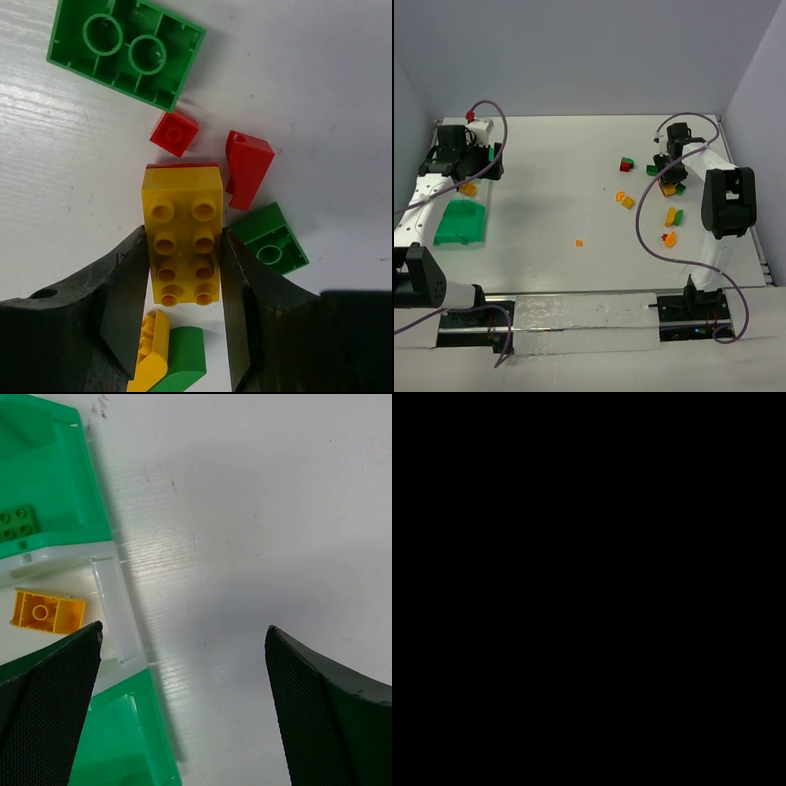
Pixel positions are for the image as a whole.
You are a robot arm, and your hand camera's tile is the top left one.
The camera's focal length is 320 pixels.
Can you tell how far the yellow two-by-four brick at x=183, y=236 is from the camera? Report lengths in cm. 13.5 centimeters
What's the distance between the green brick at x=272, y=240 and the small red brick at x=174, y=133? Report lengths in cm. 7.1 centimeters
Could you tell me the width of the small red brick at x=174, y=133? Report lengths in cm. 1.7 centimeters
